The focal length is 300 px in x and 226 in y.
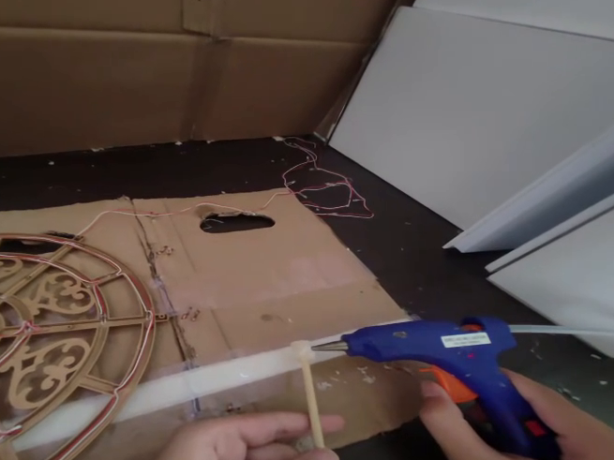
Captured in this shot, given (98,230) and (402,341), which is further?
(98,230)

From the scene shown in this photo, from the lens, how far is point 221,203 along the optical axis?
1.174ft

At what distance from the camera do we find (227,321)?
219 millimetres

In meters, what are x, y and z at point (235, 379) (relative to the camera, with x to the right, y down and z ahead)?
(-0.045, 0.133, 0.179)

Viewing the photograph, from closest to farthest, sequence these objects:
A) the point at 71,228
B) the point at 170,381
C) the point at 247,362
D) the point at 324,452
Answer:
the point at 324,452
the point at 170,381
the point at 247,362
the point at 71,228

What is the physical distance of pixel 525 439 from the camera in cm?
18.4

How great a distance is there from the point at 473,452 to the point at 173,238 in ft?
0.961

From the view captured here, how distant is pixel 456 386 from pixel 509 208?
250 millimetres

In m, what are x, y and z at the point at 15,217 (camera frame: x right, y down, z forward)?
(-0.290, -0.023, 0.247)

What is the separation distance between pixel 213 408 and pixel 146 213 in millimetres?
253

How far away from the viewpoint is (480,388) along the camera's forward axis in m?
0.198

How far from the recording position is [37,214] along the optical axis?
258mm

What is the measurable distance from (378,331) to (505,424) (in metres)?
0.097

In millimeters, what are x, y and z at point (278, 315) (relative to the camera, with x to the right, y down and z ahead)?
(-22, 94, 241)

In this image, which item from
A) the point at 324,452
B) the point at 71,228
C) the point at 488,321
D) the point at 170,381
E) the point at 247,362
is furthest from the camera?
the point at 71,228

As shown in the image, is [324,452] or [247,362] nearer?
[324,452]

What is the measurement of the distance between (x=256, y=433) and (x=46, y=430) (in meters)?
0.122

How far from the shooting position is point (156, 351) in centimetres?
17.9

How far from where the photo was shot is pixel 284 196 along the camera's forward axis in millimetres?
410

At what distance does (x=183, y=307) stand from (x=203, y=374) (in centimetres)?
6.9

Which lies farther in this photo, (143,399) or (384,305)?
(384,305)

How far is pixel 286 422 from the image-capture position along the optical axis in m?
0.145

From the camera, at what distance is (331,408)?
188 mm
